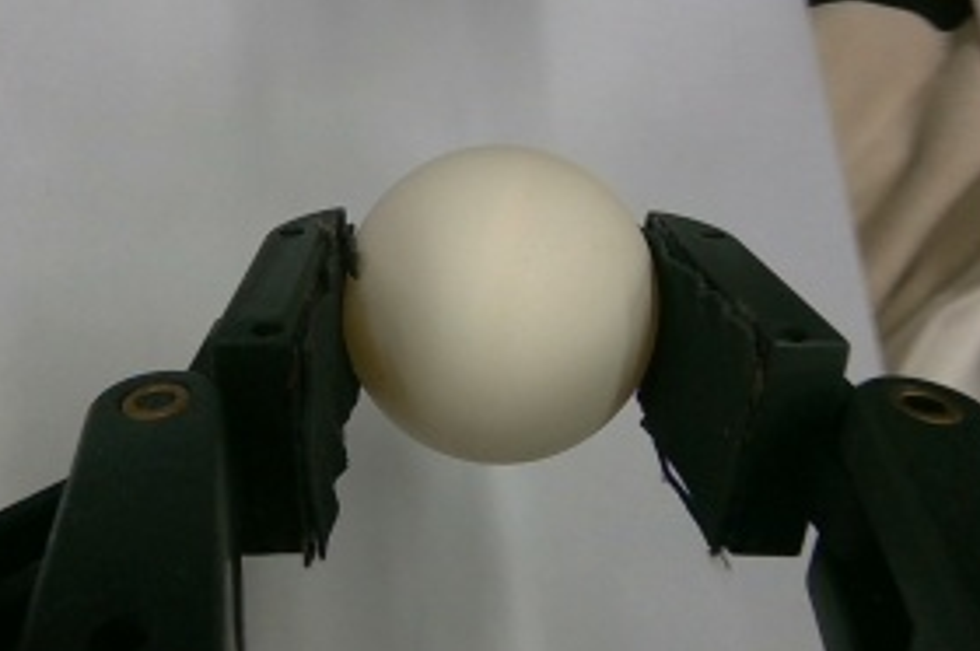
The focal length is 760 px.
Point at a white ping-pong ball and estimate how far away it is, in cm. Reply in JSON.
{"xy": [502, 285], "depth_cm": 7.3}
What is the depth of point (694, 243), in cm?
8.2
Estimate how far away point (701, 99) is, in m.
0.18
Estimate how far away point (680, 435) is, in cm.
8.0
